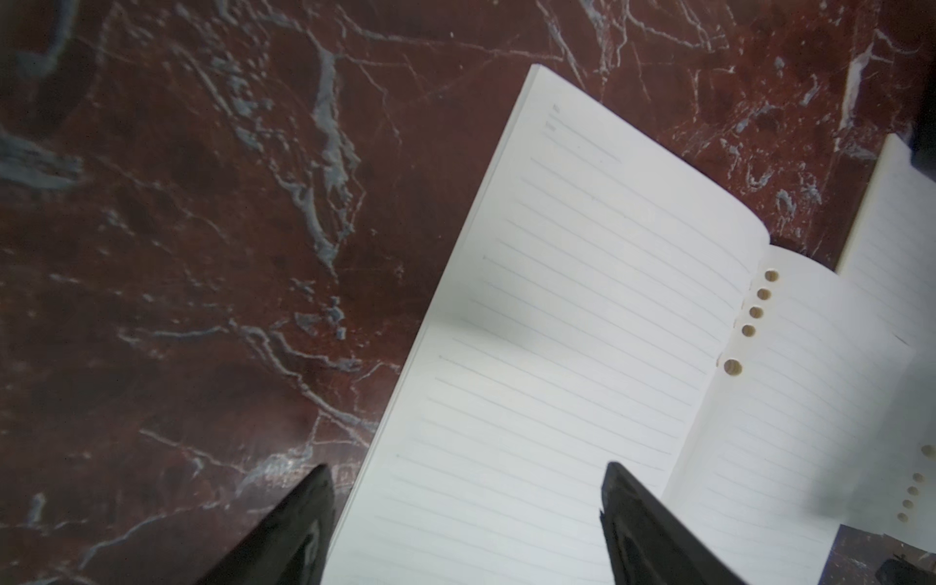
Cropping slivers off the image's lower edge, which object is lost sooner, the notebook at 625,334 or the page at 765,480?
1) the notebook
2) the page
2) the page
If a printed copy of the photo were rotated by 180 degrees once, where would the page at 765,480 be, left or right?
1) left
2) right
1) left
With y measured upward from the image's bottom edge, which of the notebook at 625,334 or the page at 765,480 comes first when sorting by y ascending?
1) the page
2) the notebook
1) the page
If the gripper's shell got scuffed by the notebook at 625,334, which side, right or left in the camera's view, would the scuff least likely be on?
1) right
2) left
2) left
